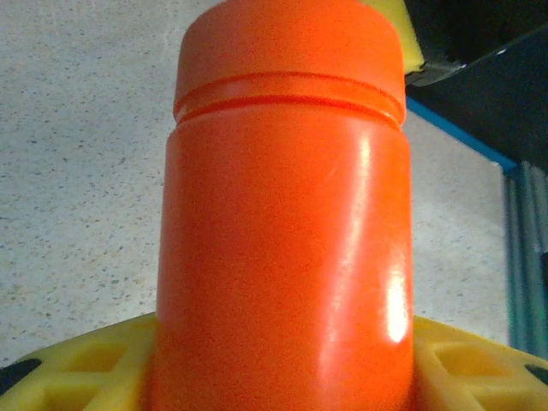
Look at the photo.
Prompt: How much more remote from the camera is point [68, 238] than point [289, 205]? Roughly is fine.
Response: 20 cm

Prompt: Need the farther of point [100, 225] and the orange bottle @ [287, 223] from the camera.
Response: Point [100, 225]

Prompt: Distance between the orange bottle @ [287, 223] and point [397, 82] please
Roughly is fine.
Response: 3 cm

Prompt: Compute the depth of point [121, 223] in camera coordinates. Roughly is fine.
Response: 27 cm

